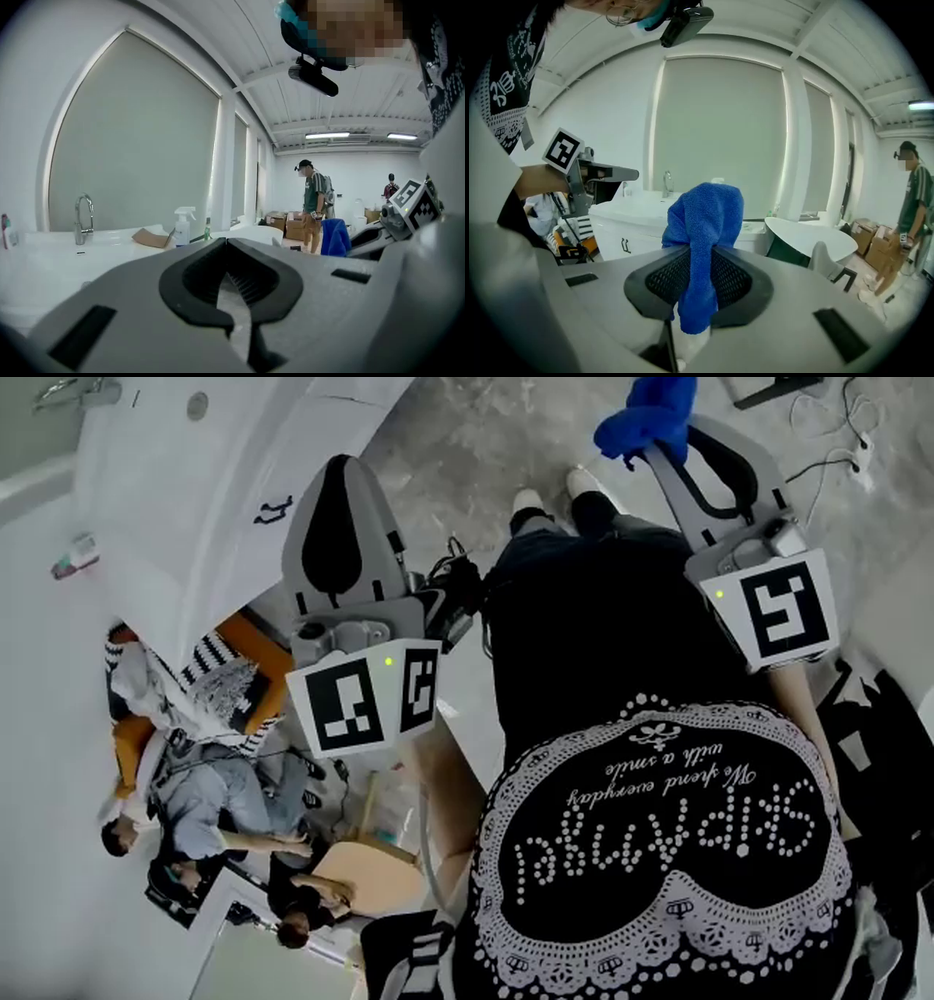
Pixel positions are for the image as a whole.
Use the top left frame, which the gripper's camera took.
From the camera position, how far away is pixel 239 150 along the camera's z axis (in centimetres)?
208.1

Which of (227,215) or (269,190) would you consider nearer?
(227,215)

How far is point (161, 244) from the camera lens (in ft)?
1.78

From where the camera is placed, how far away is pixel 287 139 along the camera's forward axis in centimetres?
334.1

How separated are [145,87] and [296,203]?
13.535 feet

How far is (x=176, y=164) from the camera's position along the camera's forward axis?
1002 mm

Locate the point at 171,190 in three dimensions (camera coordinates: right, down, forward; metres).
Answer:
(-0.546, 0.040, 0.970)

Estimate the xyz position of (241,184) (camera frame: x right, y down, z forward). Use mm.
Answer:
(177, -37, 2225)

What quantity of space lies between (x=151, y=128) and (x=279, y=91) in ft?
7.22

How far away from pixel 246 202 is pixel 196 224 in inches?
52.69

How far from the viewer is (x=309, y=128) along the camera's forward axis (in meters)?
2.52

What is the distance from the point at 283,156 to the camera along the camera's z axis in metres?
3.70

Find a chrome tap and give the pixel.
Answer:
[83, 218]

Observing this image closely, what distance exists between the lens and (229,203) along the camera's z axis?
5.077 ft

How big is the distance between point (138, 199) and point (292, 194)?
150.37 inches

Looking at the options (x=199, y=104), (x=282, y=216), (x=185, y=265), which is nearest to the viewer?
(x=185, y=265)

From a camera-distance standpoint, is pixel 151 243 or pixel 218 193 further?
pixel 218 193

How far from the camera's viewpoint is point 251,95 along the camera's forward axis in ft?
5.89
